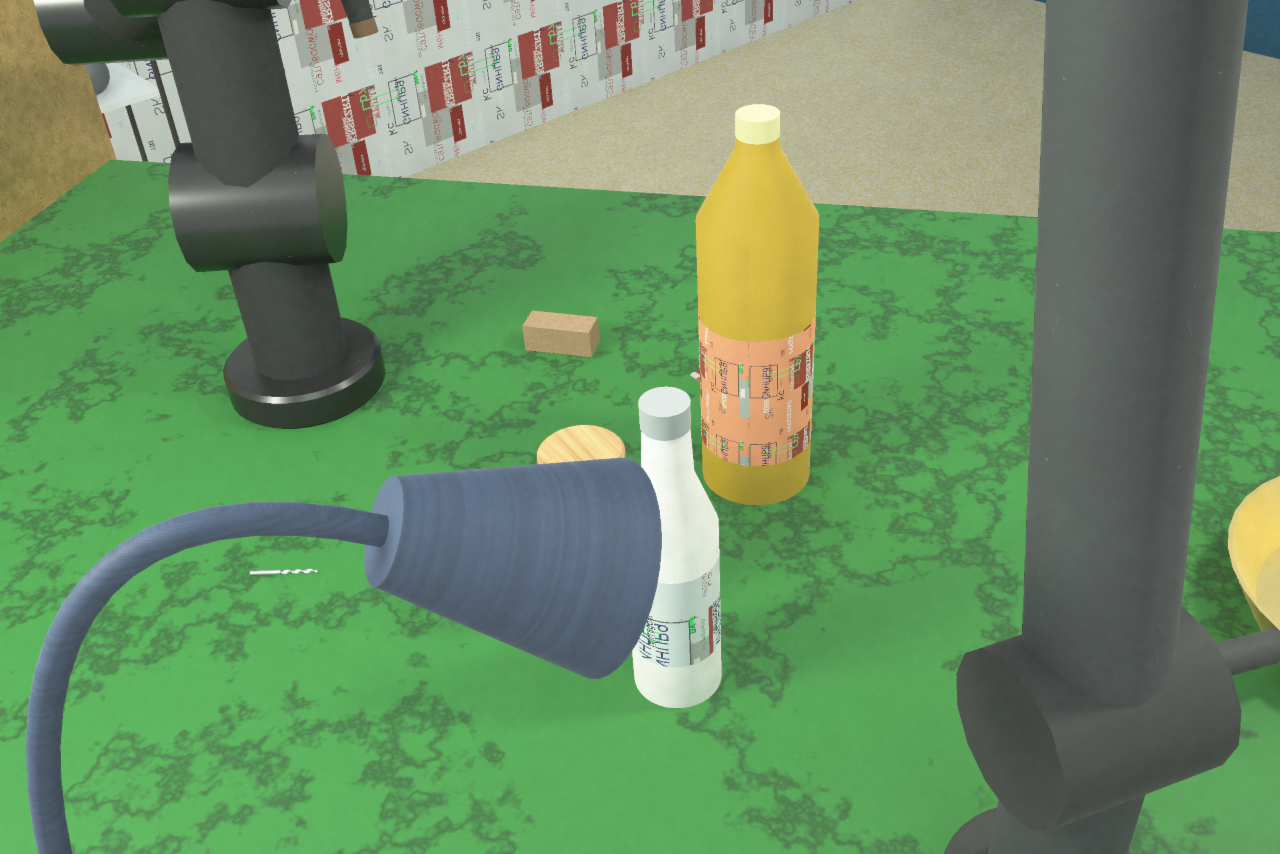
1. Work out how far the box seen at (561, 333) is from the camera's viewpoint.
around 1165 millimeters
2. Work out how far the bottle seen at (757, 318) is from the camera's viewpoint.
around 886 millimeters
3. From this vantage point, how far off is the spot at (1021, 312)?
around 1198 millimeters
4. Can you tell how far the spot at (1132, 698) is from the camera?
around 540 millimeters
